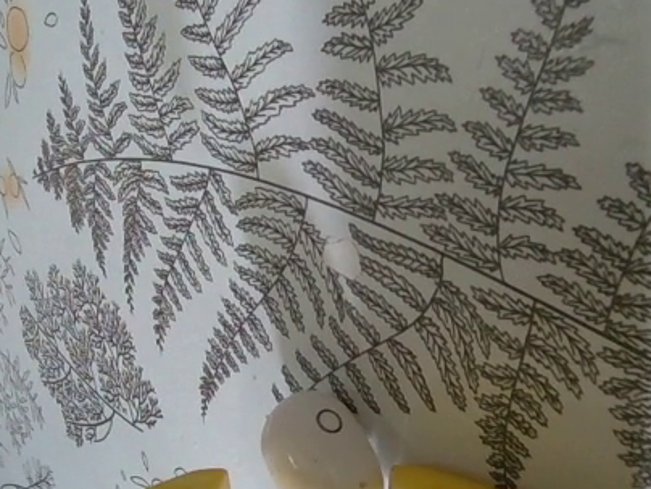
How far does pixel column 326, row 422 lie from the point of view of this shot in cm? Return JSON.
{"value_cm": 9.7}
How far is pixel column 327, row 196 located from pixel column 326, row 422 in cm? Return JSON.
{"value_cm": 3.5}
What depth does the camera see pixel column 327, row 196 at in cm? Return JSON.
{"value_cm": 9.5}
